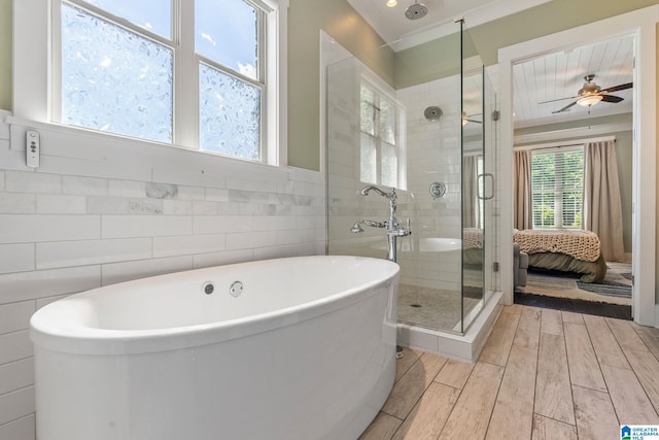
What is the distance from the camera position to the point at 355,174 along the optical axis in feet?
8.68

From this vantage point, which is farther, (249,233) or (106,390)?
(249,233)

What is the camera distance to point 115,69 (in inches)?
53.3

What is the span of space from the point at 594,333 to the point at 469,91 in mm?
2035

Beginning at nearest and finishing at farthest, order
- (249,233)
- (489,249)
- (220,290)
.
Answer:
(220,290)
(249,233)
(489,249)

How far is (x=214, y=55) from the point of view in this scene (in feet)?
5.87

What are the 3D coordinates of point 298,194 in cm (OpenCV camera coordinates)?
(-24, -20, 221)

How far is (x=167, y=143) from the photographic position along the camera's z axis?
4.96ft

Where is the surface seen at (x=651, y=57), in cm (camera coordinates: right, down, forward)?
(250, -127, 227)

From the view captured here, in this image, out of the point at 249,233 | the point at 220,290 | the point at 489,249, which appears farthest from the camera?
the point at 489,249

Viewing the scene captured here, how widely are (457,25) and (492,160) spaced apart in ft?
4.22

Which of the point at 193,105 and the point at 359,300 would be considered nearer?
the point at 359,300

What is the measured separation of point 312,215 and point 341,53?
5.06 feet

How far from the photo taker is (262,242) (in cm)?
194

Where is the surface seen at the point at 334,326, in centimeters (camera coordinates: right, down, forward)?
(1, 34, 94)

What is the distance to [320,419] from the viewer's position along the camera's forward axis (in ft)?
3.01

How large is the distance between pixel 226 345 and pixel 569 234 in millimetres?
4925

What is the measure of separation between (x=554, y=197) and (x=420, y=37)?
513 centimetres

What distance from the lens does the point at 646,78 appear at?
7.47 ft

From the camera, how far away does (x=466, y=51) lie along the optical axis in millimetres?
2330

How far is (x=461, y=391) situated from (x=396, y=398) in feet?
1.08

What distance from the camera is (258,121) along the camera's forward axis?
205 cm

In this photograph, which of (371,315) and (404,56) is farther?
(404,56)
